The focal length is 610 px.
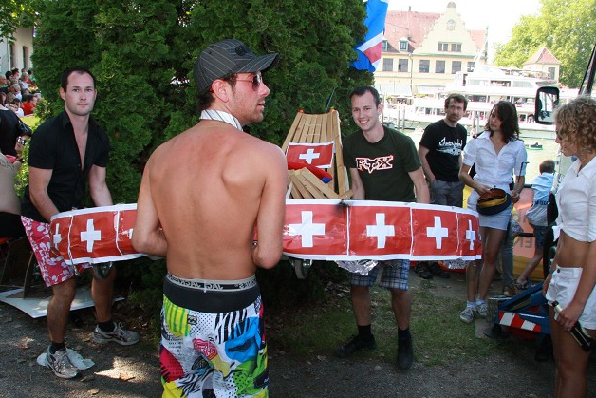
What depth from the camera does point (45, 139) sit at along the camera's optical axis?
13.4 ft

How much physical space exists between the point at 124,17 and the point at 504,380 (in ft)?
13.1

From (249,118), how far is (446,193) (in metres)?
4.94

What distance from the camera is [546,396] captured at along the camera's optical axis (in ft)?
14.0

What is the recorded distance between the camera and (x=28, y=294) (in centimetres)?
562

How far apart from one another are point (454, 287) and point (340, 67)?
9.73ft

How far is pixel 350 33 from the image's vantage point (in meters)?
5.70

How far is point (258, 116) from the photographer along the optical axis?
2.75m

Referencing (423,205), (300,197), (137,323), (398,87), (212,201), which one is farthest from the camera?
(398,87)

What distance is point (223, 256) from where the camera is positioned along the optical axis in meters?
2.54

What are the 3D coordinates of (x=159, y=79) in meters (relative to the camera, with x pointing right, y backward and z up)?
(-1.14, -5.05, 0.98)

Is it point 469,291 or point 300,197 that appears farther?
point 469,291

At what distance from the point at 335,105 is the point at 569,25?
78.5m

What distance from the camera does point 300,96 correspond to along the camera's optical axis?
16.9 feet

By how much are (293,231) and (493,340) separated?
292cm

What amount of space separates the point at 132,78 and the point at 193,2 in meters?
0.81

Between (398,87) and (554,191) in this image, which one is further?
(398,87)

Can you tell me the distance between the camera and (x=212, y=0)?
190 inches

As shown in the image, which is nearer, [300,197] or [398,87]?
[300,197]

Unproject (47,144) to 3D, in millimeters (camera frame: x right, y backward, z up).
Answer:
(-1682, -4090, 362)

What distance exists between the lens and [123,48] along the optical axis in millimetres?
4844

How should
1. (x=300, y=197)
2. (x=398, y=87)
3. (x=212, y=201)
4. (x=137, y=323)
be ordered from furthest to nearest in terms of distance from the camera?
(x=398, y=87), (x=137, y=323), (x=300, y=197), (x=212, y=201)

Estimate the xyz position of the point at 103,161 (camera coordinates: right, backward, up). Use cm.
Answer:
(-143, -449, 28)
